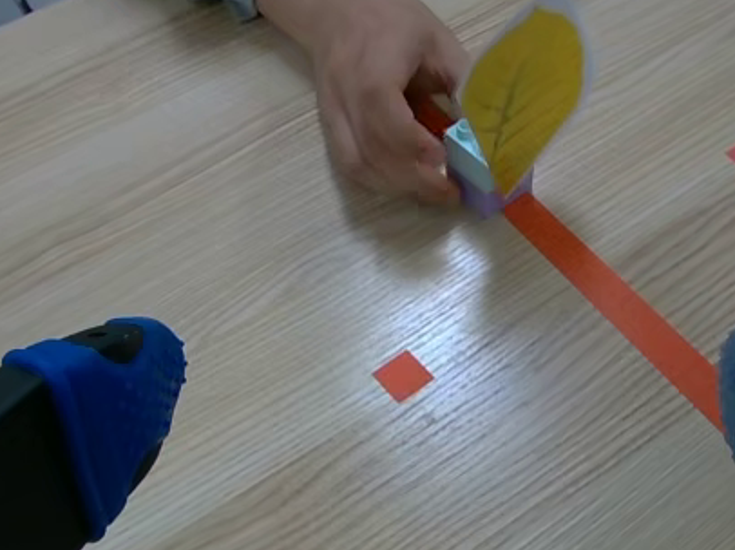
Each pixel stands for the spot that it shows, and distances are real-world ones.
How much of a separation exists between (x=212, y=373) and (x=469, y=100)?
0.168 metres

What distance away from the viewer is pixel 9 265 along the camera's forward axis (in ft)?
1.272

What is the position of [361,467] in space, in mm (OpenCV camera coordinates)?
(-3, 82, 296)

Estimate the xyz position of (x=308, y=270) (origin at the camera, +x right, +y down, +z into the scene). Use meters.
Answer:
(-0.029, -0.002, 0.359)

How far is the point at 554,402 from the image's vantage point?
30.1cm

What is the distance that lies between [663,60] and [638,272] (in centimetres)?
15.3

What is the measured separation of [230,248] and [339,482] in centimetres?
14.1

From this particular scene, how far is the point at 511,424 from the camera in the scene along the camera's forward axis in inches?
11.73

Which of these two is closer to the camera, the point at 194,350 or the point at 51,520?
the point at 51,520

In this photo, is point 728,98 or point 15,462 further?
point 728,98

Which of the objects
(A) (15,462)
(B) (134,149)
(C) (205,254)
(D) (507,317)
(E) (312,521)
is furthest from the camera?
(B) (134,149)

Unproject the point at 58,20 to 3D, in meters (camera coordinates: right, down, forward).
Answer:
(-0.214, -0.176, 0.511)

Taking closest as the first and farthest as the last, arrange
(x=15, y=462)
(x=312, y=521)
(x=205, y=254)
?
(x=15, y=462), (x=312, y=521), (x=205, y=254)

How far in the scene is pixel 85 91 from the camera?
0.463 metres

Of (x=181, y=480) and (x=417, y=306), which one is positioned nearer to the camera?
(x=181, y=480)

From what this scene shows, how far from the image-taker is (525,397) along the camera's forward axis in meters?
0.304

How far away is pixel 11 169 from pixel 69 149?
1.39 inches

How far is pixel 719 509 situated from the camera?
266 millimetres

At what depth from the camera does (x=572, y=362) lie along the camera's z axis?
12.22 inches

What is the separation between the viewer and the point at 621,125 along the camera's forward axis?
388mm

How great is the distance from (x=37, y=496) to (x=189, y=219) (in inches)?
12.42

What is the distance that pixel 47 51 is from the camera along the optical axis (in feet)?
1.614

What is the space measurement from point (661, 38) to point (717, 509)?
0.284 m
